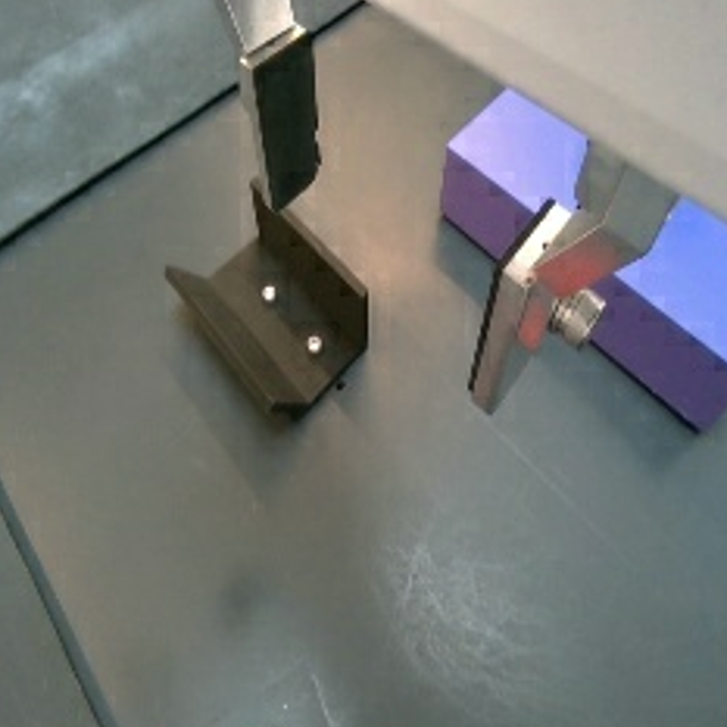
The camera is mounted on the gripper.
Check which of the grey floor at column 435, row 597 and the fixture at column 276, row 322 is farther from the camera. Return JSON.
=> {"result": "fixture"}
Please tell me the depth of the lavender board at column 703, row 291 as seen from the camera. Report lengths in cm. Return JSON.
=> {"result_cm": 31.4}
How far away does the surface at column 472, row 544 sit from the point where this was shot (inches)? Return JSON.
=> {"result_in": 11.8}
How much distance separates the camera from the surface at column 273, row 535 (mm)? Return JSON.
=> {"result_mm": 301}
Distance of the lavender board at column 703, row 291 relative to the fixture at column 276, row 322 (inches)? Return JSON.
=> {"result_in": 11.3}
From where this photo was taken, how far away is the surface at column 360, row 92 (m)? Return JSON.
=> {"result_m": 0.496}
